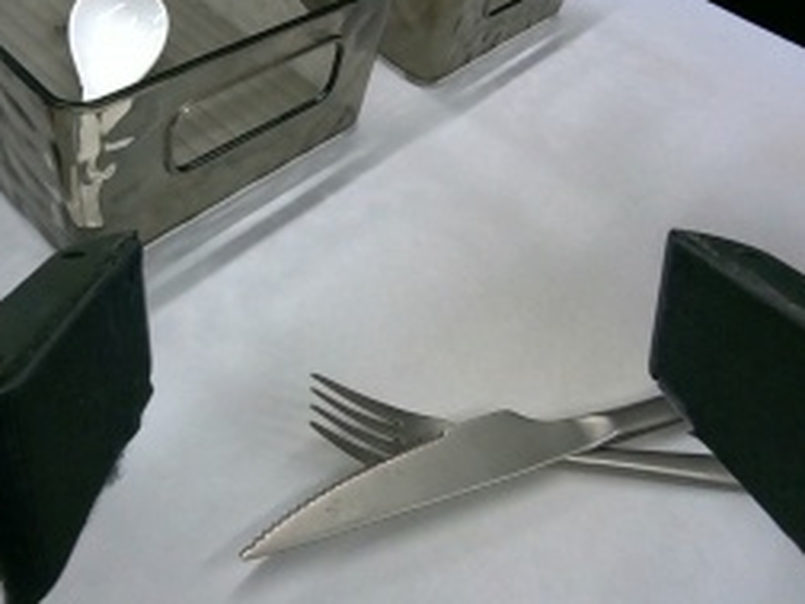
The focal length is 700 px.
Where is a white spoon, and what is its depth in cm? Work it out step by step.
Position in the image: (119, 17)
Edge pixels: (70, 47), (166, 22)
Apparent size = √((166 - 70)² + (47 - 22)²) = 99 px
True size ≈ 4.3 cm
Distance from the camera = focal length × true size / apparent size = 700 × 4.3 / 99 = 30.4 cm
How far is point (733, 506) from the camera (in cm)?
23.1
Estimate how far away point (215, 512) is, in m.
0.197
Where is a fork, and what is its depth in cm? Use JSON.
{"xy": [375, 429], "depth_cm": 22.2}
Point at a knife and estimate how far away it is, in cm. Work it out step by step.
Position in the image: (499, 445)
Edge pixels: (443, 436), (462, 493)
Apparent size = √((462 - 443)² + (493 - 436)²) = 60 px
True size ≈ 1.8 cm
Distance from the camera = focal length × true size / apparent size = 700 × 1.8 / 60 = 21.0 cm
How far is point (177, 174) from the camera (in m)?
0.238
